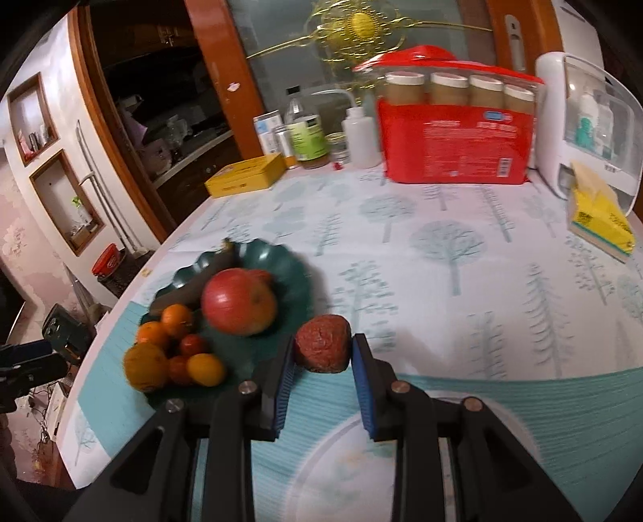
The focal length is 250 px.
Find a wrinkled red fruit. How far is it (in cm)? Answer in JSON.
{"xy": [321, 341], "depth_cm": 10.9}
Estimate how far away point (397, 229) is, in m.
0.31
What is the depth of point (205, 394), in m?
0.20
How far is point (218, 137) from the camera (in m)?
1.44
